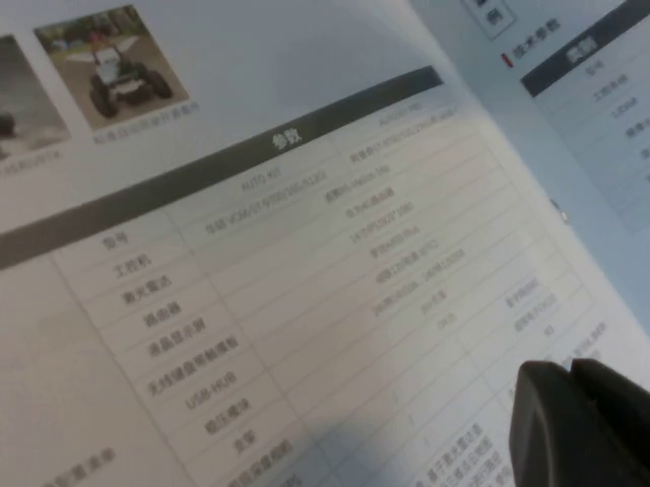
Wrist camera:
Query: Estimate the camera's range to the spot at pixel (572, 119). In mm, please.
Result: 220
Query: Distance to the spot at pixel (444, 44) exceeds distance to the spot at pixel (599, 433) by how much? In mm, please.
Result: 147
Query: How far does the camera sit from the spot at pixel (569, 390)? In mm, please.
Result: 96
Query: The spot at pixel (591, 385) — depth? In mm, please.
Result: 99
Query: What's the spatial distance between the spot at pixel (569, 390) and the spot at pixel (599, 433)? In mm, please.
Result: 13
Query: Guess how far the spot at pixel (572, 111) is from the lens. In mm, please.
Result: 220
